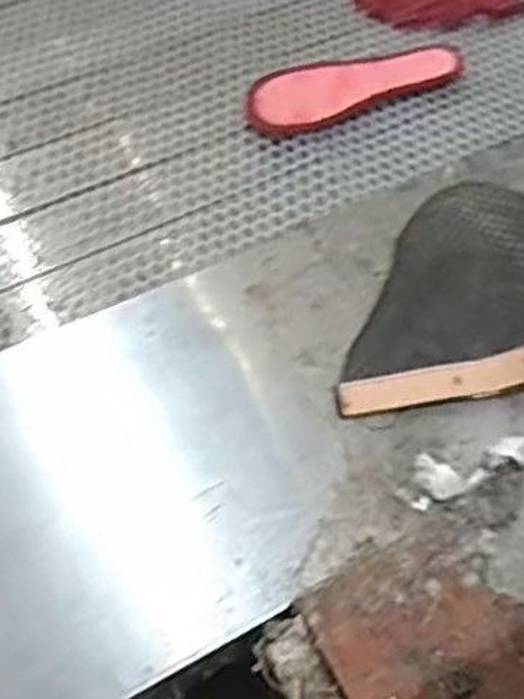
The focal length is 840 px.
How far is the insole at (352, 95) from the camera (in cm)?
80.6
